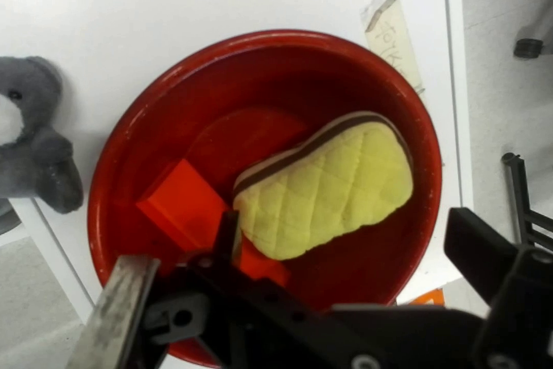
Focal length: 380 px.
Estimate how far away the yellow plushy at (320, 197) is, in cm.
18.0
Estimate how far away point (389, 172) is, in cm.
16.1
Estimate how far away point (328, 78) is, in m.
0.173
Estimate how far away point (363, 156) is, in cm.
16.1
